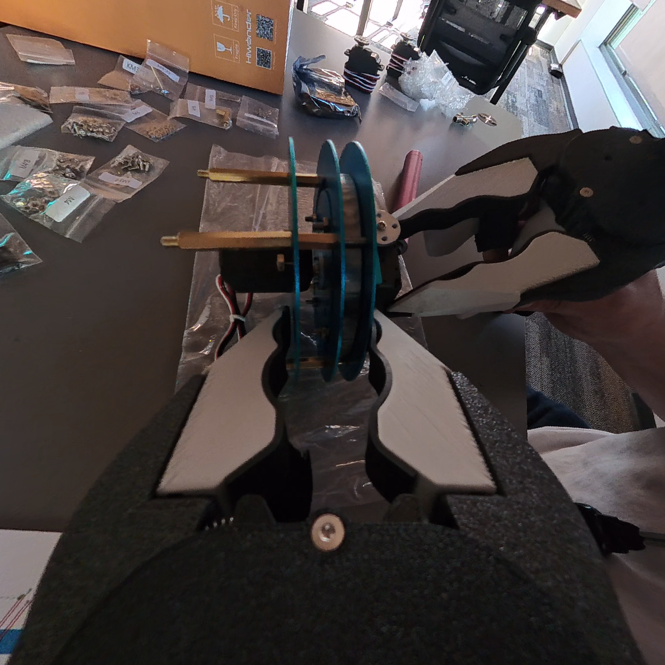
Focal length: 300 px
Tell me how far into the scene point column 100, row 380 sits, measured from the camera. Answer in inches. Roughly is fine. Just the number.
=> 7
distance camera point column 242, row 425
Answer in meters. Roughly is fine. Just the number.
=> 0.07
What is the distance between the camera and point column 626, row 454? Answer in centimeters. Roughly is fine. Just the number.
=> 22
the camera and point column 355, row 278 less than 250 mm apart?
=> Yes
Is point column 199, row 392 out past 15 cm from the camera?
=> No
